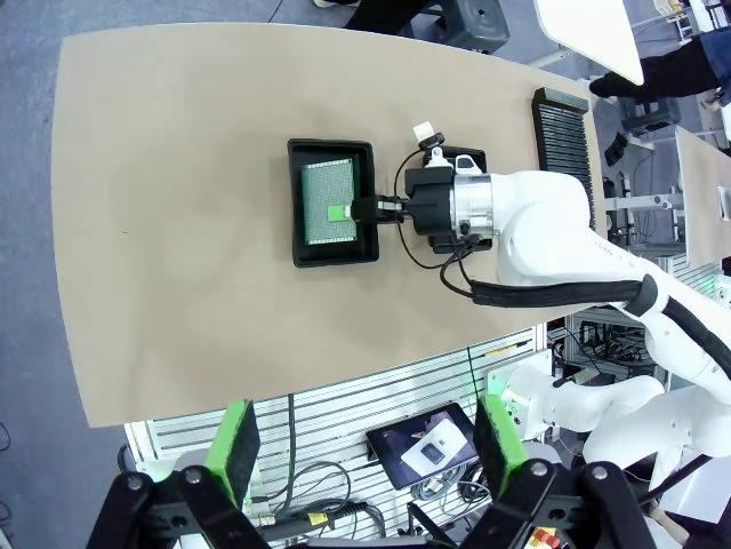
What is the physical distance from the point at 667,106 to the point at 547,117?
226.8 cm

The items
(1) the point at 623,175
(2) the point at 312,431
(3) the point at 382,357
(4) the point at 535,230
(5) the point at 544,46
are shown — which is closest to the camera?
(4) the point at 535,230

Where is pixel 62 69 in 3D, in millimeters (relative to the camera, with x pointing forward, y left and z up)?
(430, 449, 311)

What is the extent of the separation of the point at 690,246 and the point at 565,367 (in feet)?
3.452

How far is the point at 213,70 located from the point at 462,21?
1.179 m

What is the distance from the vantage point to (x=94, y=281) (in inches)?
19.18

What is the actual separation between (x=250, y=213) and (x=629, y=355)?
2160 millimetres

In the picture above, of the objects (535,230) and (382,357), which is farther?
(382,357)

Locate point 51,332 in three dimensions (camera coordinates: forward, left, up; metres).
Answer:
(1.115, 1.078, -0.180)

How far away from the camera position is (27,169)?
1031 millimetres

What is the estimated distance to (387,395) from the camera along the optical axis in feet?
2.818

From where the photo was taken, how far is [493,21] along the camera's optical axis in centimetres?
139.0

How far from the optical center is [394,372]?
861 mm

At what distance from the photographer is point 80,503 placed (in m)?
1.154

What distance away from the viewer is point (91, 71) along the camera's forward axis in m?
0.454

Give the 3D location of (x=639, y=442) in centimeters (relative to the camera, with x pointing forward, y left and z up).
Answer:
(61.5, -51.6, -30.6)

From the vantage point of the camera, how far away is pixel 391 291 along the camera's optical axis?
0.694m

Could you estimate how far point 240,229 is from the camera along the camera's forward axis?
0.578 m

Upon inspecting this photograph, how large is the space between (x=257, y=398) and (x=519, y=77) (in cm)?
84.5

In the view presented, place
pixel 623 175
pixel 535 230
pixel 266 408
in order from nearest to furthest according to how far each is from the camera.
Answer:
pixel 535 230 → pixel 266 408 → pixel 623 175

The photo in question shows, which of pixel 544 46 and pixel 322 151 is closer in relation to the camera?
pixel 322 151

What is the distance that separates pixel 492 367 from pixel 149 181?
2.827ft

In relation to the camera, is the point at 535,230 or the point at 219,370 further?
the point at 219,370
